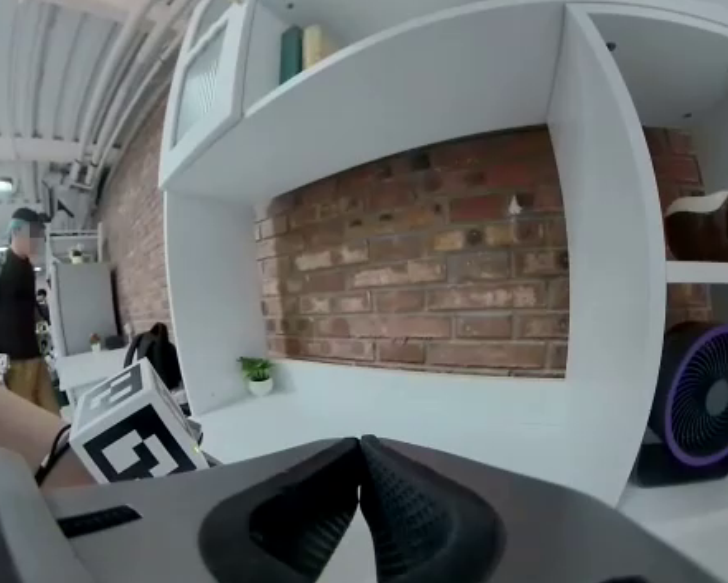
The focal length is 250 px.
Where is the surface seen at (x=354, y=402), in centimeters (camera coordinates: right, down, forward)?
(-2.2, 24.7, 52.5)

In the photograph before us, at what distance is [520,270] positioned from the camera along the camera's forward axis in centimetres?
44.3

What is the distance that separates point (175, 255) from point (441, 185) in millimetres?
594

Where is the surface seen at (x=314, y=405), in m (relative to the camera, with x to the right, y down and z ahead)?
(-0.115, 0.265, 0.540)

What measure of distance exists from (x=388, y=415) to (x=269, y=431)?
24.3 centimetres

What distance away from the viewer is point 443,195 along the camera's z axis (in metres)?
0.503

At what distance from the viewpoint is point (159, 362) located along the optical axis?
732 millimetres

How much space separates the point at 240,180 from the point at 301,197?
0.654 ft

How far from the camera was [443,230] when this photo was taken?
50.8 centimetres

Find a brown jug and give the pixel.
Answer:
(709, 227)

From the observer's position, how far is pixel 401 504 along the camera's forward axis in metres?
0.069

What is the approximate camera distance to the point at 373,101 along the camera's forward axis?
1.026ft

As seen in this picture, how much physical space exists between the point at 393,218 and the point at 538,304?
1.159 ft

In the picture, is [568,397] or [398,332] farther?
[398,332]

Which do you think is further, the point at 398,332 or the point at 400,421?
the point at 398,332

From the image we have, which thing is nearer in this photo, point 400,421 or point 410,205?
point 400,421

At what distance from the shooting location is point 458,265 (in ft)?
1.637

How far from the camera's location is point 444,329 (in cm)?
51.8
